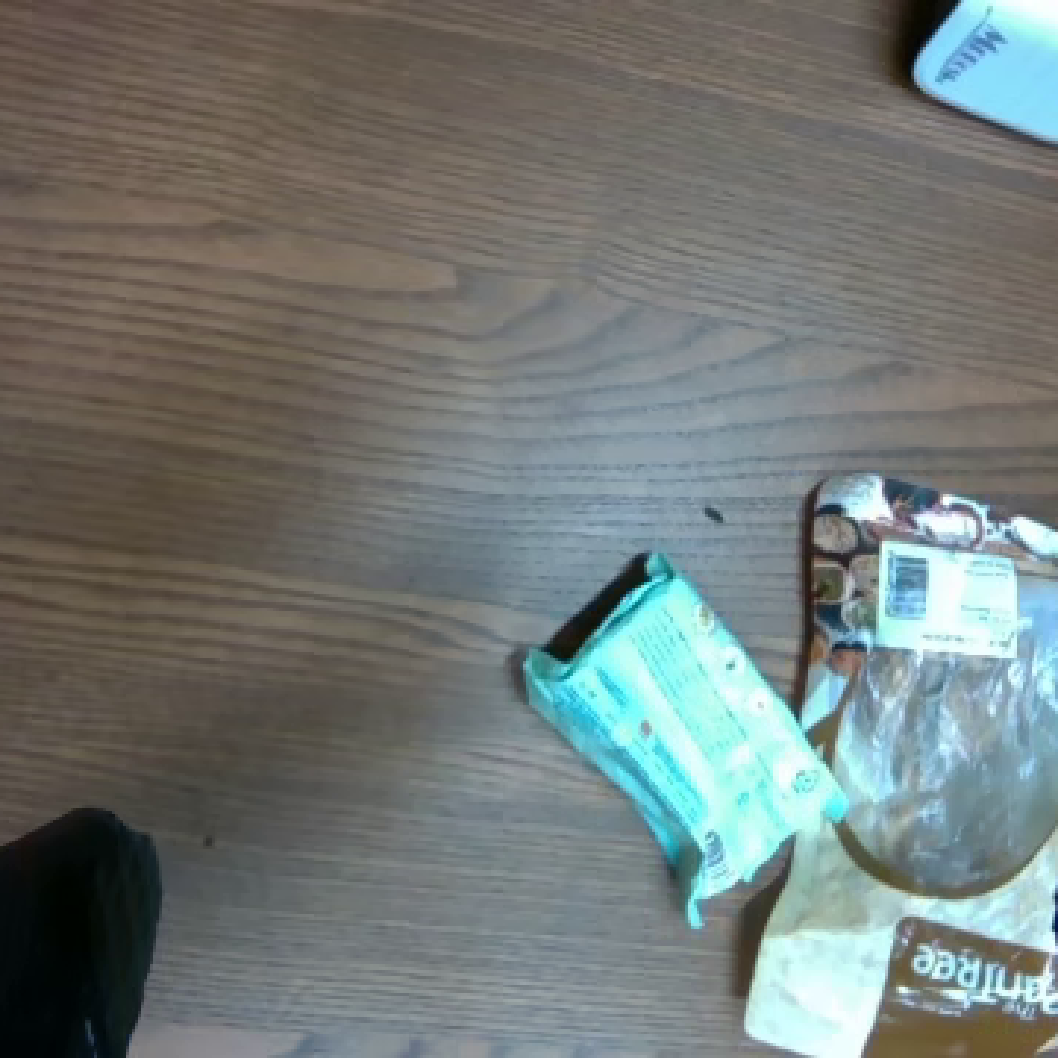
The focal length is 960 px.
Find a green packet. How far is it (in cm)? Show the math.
Location: (659, 700)
Opposite edges: (614, 783), (762, 676)
Span in pixels = √((762 − 614)² + (783 − 676)²) = 183 px
Real span ≈ 6.6 cm
Distance from the camera = focal length × real span / span in pixels = 960 × 6.6 / 183 = 34.6 cm
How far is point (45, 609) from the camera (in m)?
0.326
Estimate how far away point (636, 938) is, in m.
0.365
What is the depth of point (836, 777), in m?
0.367
